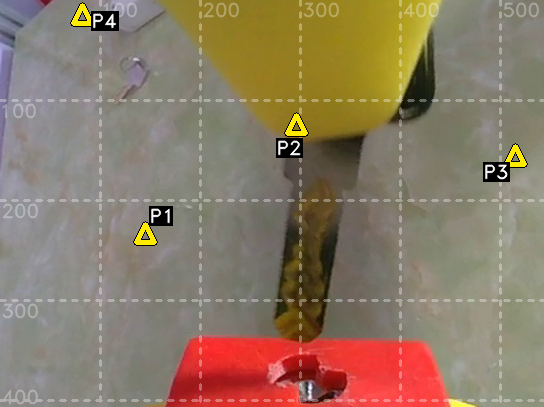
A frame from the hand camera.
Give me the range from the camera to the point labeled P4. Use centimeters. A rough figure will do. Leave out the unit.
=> 63
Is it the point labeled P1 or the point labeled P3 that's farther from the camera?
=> point labeled P1
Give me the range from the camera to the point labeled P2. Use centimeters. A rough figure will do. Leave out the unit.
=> 6
